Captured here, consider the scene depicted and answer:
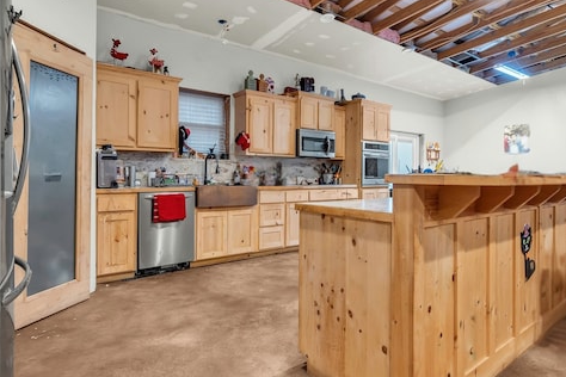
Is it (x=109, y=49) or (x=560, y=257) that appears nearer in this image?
(x=560, y=257)

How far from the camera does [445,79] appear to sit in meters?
6.92

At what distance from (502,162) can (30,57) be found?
27.2 ft

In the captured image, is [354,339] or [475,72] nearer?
[354,339]

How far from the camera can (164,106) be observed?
4025 millimetres

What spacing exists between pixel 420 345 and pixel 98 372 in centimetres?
176

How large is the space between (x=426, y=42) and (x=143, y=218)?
5028 millimetres

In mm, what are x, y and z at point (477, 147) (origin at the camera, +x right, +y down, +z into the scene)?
(4471, -961, 7854)

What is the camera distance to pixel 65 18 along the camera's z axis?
2.74 m

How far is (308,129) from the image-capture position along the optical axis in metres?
5.34

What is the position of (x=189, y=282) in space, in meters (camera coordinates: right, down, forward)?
(-0.99, 0.98, 3.62)

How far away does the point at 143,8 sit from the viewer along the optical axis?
3.93 metres

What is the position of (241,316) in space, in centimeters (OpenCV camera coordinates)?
(-33, 102, 276)

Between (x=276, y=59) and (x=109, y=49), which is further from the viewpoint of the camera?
(x=276, y=59)

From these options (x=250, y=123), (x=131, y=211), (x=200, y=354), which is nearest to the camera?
(x=200, y=354)

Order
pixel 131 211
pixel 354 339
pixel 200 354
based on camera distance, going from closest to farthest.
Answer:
pixel 354 339, pixel 200 354, pixel 131 211

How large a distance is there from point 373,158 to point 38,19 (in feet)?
16.3

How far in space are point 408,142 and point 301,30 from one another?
14.9 ft

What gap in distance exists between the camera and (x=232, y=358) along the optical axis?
2135mm

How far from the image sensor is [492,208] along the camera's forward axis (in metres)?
1.72

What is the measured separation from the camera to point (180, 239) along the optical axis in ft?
12.9

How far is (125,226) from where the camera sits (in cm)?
357

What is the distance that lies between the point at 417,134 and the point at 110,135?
22.1 ft
